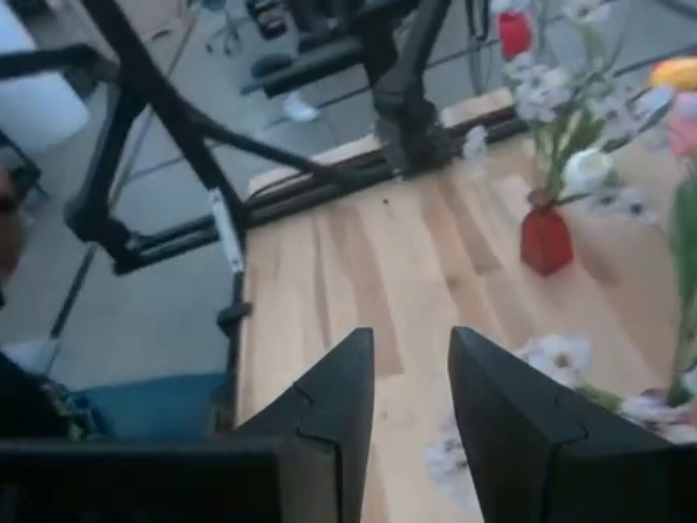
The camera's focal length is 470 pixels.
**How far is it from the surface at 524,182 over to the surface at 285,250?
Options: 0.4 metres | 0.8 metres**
0.4 metres

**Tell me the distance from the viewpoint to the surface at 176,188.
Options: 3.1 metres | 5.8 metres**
3.1 metres

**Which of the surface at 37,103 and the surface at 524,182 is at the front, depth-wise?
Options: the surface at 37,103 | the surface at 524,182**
the surface at 524,182

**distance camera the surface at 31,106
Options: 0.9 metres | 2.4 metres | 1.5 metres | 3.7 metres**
3.7 metres

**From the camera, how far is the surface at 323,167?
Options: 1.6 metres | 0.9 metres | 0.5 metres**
0.9 metres

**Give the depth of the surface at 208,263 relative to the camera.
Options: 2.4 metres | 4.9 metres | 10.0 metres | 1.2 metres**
2.4 metres

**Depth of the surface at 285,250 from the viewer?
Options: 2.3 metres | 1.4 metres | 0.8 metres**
0.8 metres

